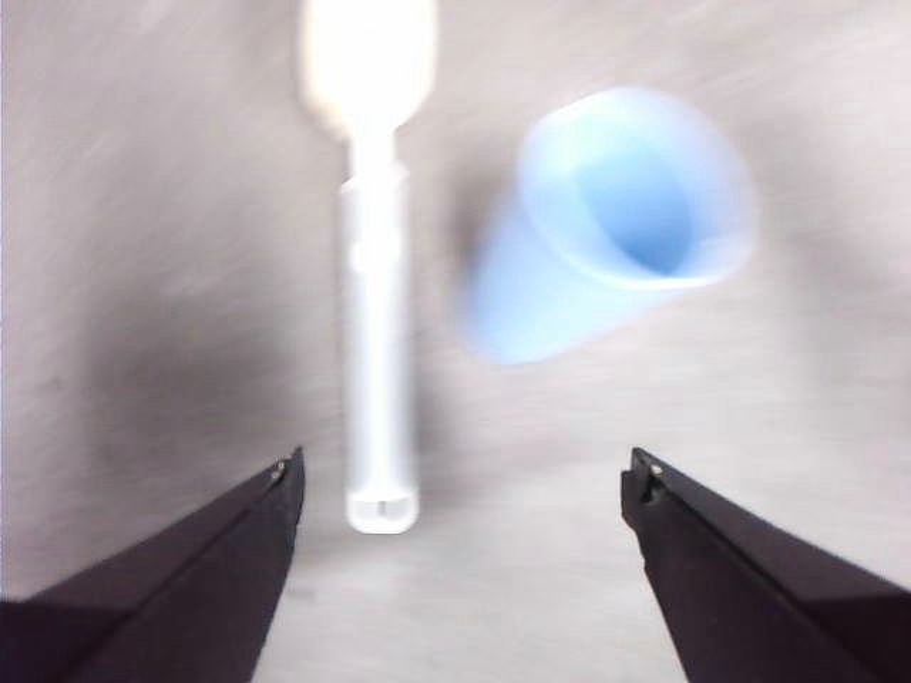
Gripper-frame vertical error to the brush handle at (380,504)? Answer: Down: 8.8 centimetres
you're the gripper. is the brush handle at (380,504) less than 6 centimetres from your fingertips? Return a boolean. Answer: False
